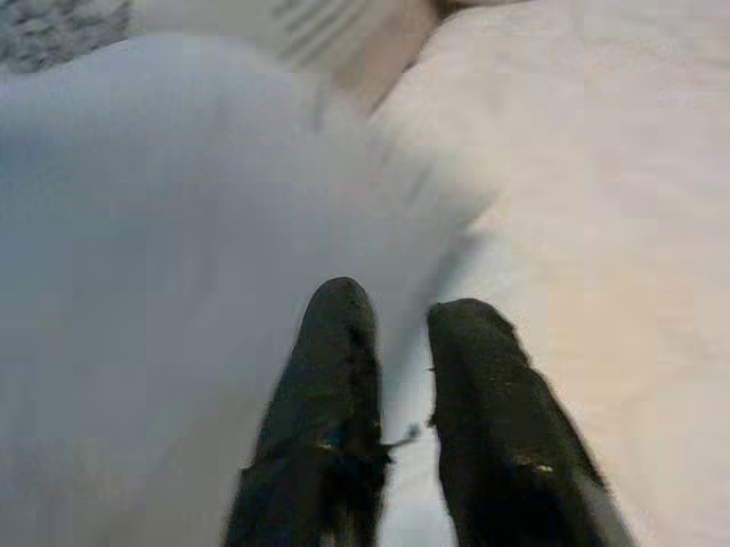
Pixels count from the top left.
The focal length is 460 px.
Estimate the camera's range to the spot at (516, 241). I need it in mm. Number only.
370
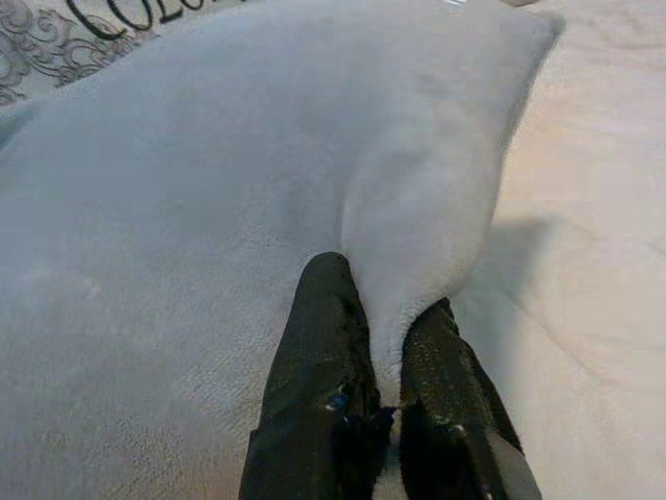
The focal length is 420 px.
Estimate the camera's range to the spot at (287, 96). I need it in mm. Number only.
135
